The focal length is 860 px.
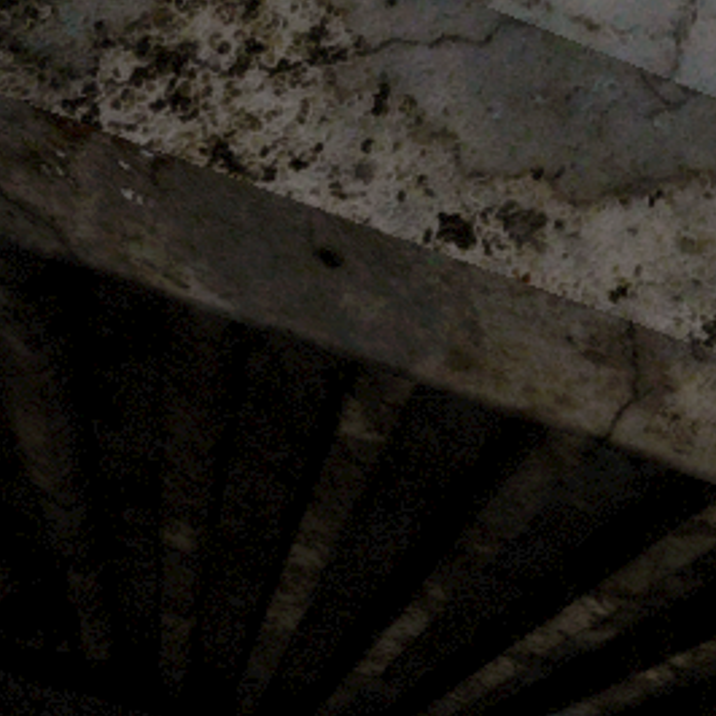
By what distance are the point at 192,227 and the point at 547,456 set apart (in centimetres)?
152

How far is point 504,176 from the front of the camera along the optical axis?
1.02m

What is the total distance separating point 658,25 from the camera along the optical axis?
1049mm

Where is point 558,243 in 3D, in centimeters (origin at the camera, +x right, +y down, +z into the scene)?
(24, -13, 101)

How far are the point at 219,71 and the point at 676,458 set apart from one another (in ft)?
2.59

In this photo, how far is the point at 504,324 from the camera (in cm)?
106

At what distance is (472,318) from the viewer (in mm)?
1068

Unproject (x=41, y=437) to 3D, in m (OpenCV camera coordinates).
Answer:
(-1.08, 0.29, 3.08)

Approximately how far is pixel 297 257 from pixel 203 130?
0.18 m

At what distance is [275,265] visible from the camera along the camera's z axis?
42.8 inches

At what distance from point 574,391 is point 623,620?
2755 mm

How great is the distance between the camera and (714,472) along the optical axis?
1193mm

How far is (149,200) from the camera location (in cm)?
106

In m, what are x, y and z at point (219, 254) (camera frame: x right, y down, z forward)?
(-0.17, -0.12, 1.10)

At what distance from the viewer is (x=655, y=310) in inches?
39.3

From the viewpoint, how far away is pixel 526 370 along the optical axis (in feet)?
3.68
